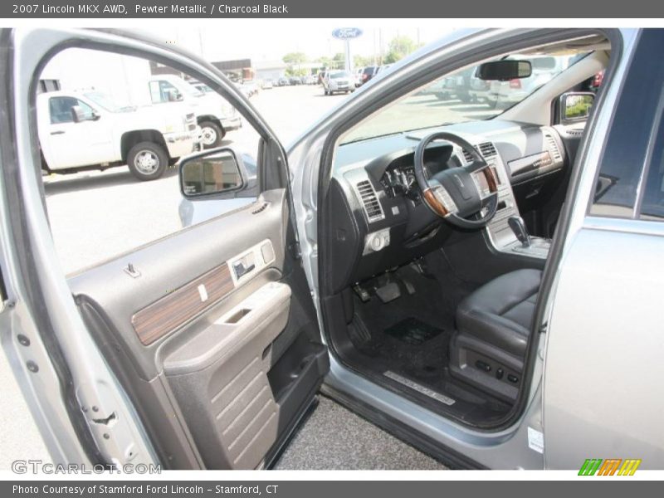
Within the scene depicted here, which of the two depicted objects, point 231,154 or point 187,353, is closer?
point 187,353

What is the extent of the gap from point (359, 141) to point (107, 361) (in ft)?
6.75

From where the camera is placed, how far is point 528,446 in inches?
64.9

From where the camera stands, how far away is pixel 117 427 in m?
1.35

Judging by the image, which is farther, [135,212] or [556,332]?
[135,212]

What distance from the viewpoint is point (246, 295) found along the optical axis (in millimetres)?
1841

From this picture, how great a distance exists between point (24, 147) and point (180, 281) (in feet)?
1.88

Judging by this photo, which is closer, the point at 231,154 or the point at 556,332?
the point at 556,332

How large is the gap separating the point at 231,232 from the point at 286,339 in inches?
21.8

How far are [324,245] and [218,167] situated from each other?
1.98 feet

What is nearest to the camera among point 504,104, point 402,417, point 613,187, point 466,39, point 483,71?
point 613,187

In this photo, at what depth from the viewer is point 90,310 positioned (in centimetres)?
129

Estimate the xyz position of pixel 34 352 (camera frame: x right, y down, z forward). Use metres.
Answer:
(-0.75, 0.26, 1.24)

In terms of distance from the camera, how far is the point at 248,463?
1736 millimetres

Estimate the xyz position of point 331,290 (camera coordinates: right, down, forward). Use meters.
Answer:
(0.00, 0.21, 2.45)

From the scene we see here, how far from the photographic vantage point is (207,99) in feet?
9.16

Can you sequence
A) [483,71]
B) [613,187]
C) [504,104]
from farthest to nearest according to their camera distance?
[504,104]
[483,71]
[613,187]

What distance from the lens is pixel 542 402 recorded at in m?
1.48

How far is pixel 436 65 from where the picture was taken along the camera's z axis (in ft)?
6.09

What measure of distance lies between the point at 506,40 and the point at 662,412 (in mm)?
1197

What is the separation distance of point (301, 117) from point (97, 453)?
13198 mm

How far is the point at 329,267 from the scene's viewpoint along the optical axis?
2.41 m

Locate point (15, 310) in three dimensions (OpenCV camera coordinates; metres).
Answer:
(-0.78, 0.15, 1.21)
